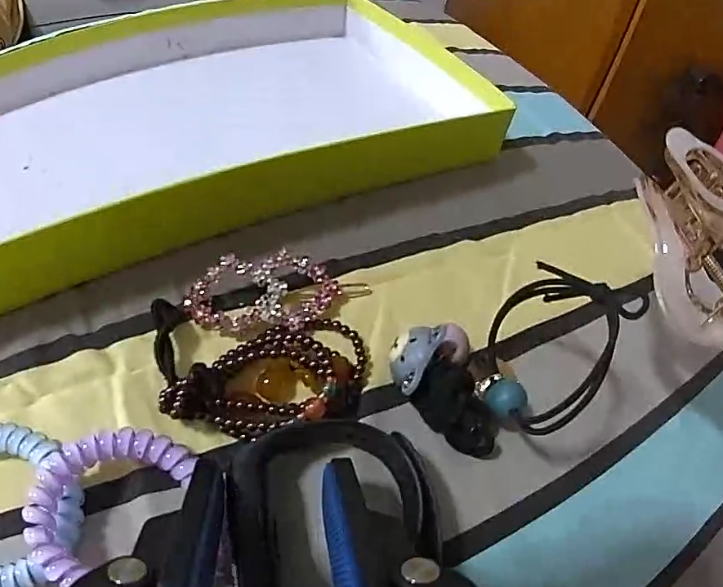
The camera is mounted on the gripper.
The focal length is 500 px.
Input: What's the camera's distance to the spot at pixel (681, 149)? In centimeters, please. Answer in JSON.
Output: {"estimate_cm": 14}
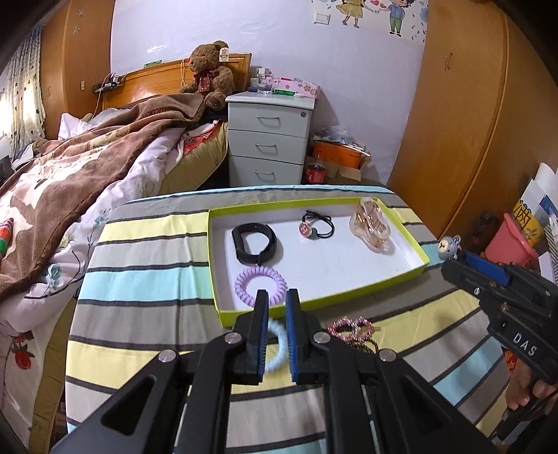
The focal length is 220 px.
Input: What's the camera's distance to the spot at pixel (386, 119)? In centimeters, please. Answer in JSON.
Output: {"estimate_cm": 110}
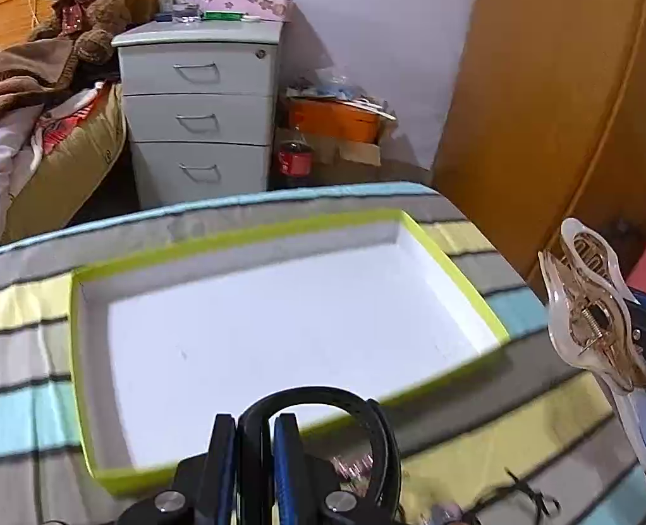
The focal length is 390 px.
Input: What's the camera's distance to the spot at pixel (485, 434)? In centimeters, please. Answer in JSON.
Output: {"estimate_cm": 23}
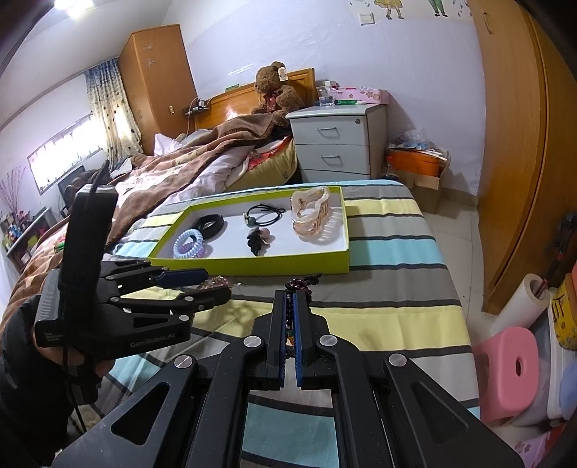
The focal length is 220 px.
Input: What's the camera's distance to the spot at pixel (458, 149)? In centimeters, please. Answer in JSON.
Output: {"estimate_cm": 91}
